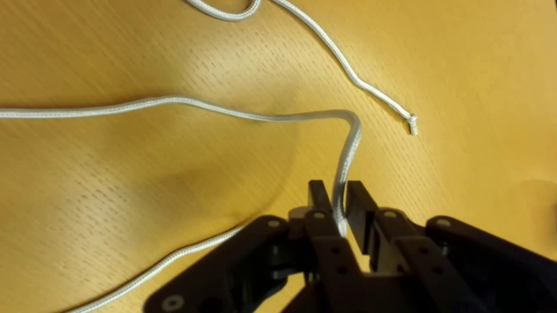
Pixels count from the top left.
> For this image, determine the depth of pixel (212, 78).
24.8 cm
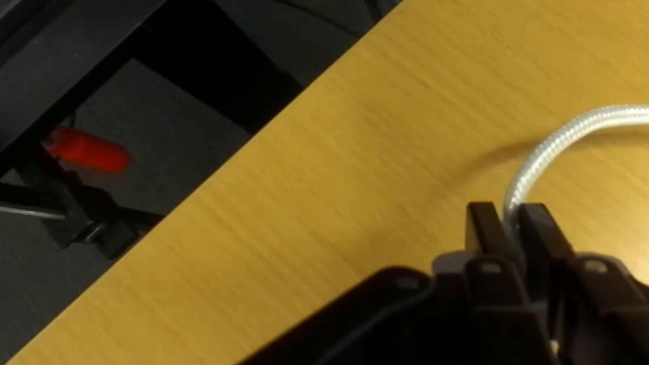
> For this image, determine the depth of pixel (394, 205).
25.3 cm
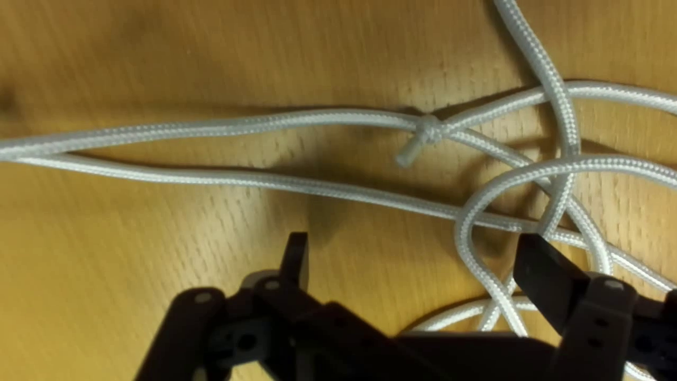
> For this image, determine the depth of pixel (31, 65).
15.1 cm
